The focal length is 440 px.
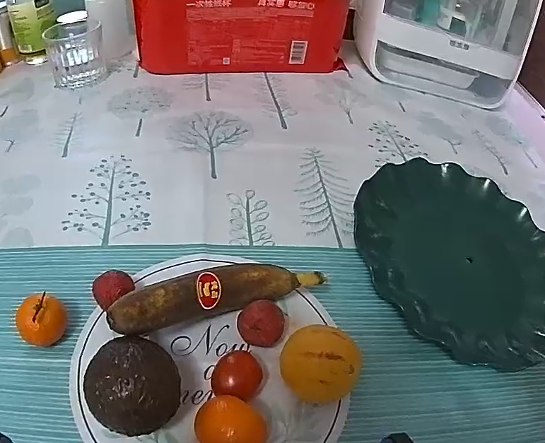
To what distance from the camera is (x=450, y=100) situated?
2.100 feet

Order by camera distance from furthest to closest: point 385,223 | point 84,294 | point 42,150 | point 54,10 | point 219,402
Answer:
point 54,10 → point 42,150 → point 385,223 → point 84,294 → point 219,402

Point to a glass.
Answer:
(75,56)

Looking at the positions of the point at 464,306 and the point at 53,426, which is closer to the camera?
the point at 53,426

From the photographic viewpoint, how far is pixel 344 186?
449 millimetres

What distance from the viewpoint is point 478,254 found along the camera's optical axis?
15.70 inches

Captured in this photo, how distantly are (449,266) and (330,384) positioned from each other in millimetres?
189

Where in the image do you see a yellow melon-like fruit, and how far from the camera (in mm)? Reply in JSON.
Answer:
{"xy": [319, 364], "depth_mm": 256}

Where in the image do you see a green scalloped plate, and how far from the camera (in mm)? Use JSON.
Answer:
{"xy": [462, 261], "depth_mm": 388}

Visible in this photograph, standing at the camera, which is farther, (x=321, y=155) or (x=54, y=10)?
(x=54, y=10)

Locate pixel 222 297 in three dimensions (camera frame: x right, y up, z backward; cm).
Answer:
(-3.5, -5.3, -29.9)

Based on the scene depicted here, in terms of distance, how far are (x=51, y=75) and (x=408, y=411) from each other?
63.3 cm

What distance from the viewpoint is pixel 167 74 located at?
579 millimetres

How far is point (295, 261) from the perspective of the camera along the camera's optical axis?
0.37 m

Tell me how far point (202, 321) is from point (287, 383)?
0.282 ft

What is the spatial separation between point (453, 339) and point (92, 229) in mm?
323

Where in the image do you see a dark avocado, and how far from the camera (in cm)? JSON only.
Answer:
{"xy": [131, 386], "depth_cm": 22.4}

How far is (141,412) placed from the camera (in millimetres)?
222

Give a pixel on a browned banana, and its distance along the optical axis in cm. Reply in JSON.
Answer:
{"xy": [208, 297], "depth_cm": 29.3}

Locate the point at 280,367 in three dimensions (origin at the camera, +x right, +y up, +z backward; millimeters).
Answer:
(7, -94, -273)

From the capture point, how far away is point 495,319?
34.8cm

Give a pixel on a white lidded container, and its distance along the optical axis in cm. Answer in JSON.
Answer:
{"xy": [448, 7], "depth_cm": 54.3}

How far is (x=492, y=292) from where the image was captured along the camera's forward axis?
36.9cm
